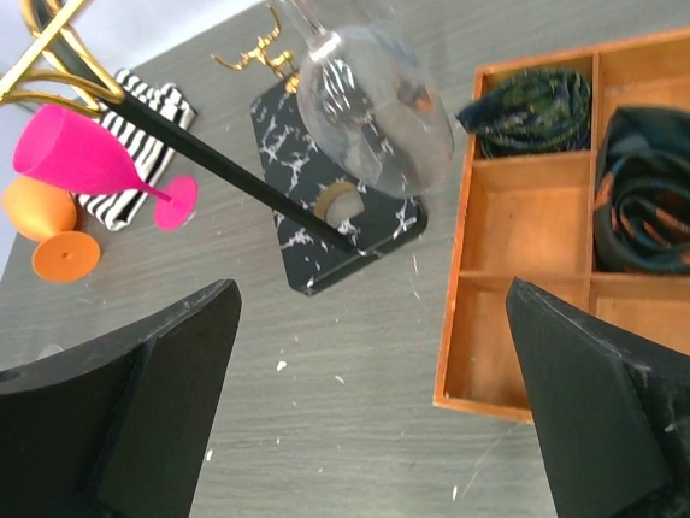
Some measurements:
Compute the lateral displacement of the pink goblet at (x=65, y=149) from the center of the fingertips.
29.7 cm left
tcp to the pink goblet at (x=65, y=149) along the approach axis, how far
about 26.6 cm
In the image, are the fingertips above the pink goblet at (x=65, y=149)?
no
